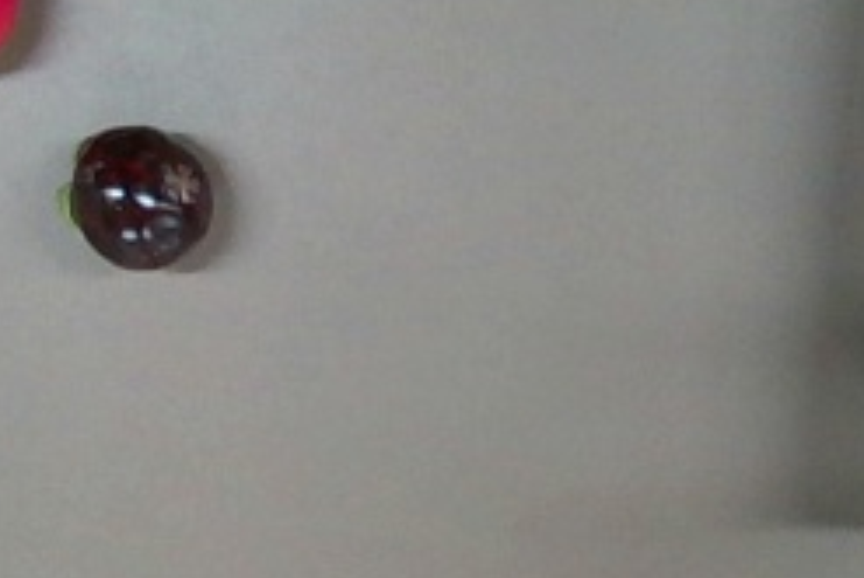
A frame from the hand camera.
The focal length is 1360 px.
**Question:** Where should a robot be, right or left of the plain dark red fruit at (x=138, y=180), to pull it away from the side edge of the picture it's nearest?
A: right B: left
**Answer:** A

**Question:** Would the plain dark red fruit at (x=138, y=180) be on the right or left hand side of a person facing the camera head-on?
A: left B: right
**Answer:** B

